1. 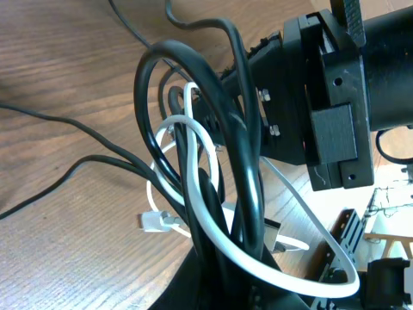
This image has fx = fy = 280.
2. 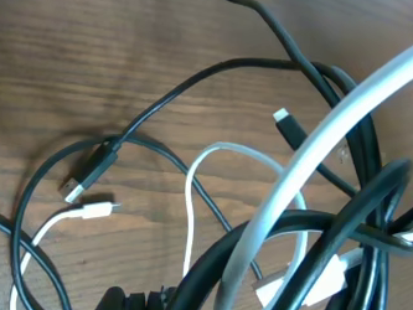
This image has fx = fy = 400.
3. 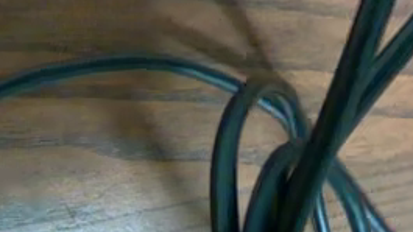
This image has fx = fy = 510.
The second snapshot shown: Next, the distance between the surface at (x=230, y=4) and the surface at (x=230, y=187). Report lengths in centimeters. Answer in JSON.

{"estimate_cm": 14.9}

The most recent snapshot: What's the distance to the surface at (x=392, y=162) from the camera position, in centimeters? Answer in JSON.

{"estimate_cm": 17.6}

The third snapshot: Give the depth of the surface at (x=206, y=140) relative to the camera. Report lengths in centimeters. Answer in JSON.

{"estimate_cm": 15.4}

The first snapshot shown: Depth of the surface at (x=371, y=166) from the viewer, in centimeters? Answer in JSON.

{"estimate_cm": 11.7}

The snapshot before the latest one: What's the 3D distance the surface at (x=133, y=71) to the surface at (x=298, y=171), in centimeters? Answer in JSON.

{"estimate_cm": 20.7}

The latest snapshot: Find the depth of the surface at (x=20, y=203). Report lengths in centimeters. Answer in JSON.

{"estimate_cm": 13.9}

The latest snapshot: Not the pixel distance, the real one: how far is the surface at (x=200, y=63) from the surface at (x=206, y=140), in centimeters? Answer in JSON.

{"estimate_cm": 2.3}

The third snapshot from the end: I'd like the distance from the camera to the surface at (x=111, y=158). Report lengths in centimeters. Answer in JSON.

{"estimate_cm": 32.8}

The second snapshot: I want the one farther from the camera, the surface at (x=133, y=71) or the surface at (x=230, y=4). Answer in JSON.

{"estimate": "surface at (x=230, y=4)"}

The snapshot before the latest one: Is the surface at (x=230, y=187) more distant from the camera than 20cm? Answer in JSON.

{"estimate": true}

